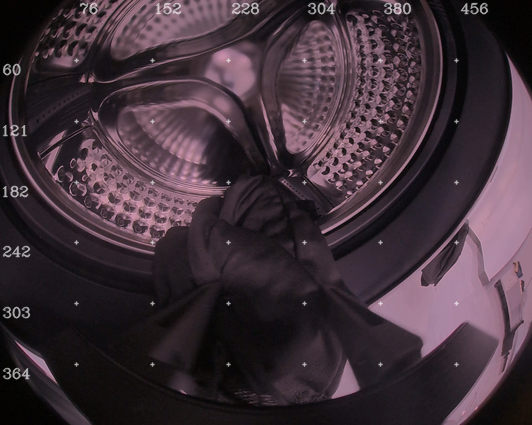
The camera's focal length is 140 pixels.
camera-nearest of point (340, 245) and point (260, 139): Point (340, 245)
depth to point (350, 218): 0.129 metres
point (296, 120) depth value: 0.264 metres
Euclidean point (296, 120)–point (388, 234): 0.270 metres
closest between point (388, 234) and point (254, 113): Point (388, 234)
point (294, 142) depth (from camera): 0.300 metres
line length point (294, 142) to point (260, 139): 0.083 metres
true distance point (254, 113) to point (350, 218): 0.228 metres
